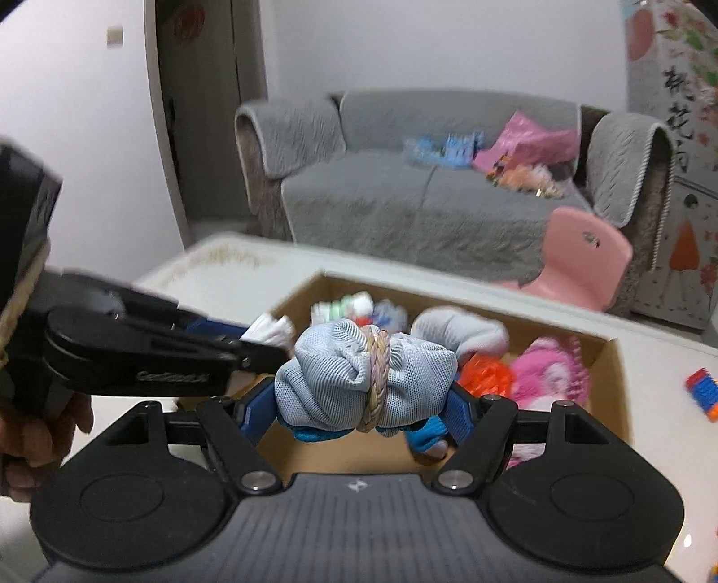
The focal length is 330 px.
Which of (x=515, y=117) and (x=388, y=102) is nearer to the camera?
(x=515, y=117)

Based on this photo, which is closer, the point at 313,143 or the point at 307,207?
the point at 307,207

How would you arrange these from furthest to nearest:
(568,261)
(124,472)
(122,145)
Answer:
(122,145) → (568,261) → (124,472)

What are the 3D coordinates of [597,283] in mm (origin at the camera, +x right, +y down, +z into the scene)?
(537, -50, 611)

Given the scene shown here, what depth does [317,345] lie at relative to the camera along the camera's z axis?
0.386 ft

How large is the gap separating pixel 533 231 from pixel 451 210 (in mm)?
260

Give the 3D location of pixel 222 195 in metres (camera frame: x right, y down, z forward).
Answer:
(-0.961, -0.779, 2.149)

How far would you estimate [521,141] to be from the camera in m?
0.936

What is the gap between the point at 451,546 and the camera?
3.9 centimetres

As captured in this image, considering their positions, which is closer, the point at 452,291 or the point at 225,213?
the point at 452,291

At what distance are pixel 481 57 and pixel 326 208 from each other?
3.405 ft

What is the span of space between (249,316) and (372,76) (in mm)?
1587

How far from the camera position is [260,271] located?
0.484 meters

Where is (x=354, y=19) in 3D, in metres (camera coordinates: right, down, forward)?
(-0.019, -1.480, 1.255)

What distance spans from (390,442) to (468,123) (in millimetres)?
1416

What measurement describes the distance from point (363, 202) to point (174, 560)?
3.731ft

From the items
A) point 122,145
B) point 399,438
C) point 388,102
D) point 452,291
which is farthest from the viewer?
point 388,102

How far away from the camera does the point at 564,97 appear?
1.054 metres

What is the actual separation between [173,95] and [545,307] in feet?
8.412

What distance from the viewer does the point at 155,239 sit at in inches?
53.10

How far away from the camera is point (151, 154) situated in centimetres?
118.3

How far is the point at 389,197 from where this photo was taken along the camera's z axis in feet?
3.489

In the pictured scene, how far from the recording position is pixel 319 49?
1.432 meters
